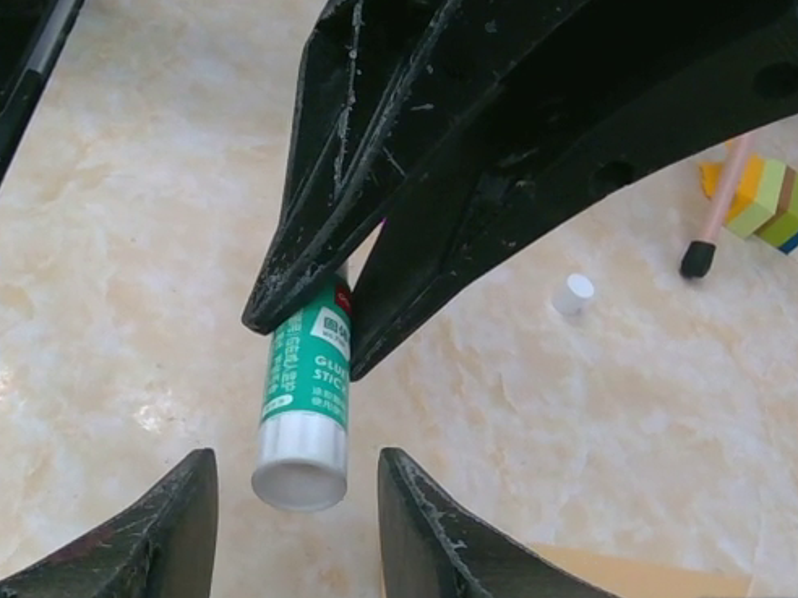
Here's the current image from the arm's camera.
would 460 millimeters of forward travel leave the gripper short of the small white cylinder at x=576, y=292
no
How far do the arm's fingertips sit from the glue stick at x=299, y=472?
~11 millimeters
How far should you strafe to line up with the small white cylinder at x=576, y=292?
right 173 millimeters
